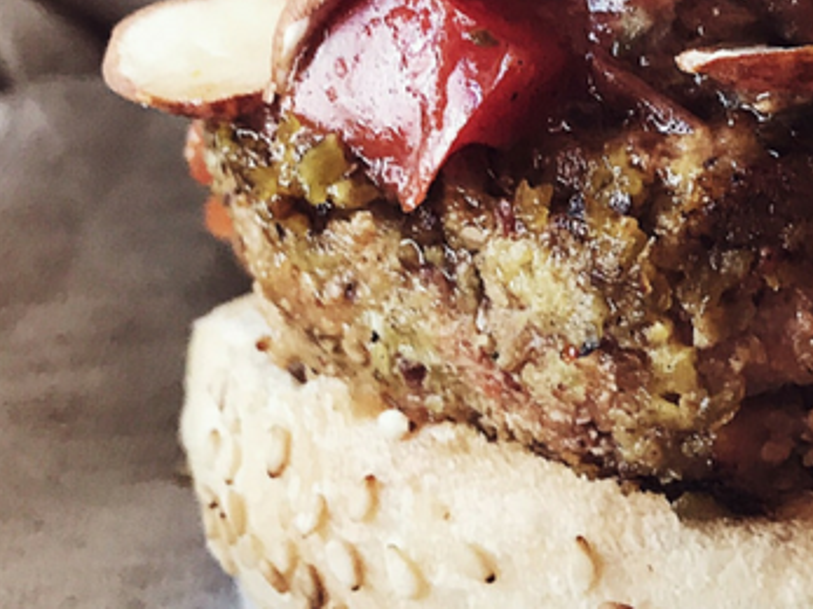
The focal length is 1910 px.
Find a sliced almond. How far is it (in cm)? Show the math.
Location: (195, 52)
Edges: (104, 76), (275, 31)
Span in the image = √((275 − 104)² + (76 − 31)²) = 177 px
Actual span ≈ 1.1 cm
Distance = focal length × actual span / span in the image = 1910 × 1.1 / 177 = 11.9 cm
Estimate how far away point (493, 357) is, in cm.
10.3
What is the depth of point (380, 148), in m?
0.104
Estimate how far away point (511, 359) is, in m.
0.102
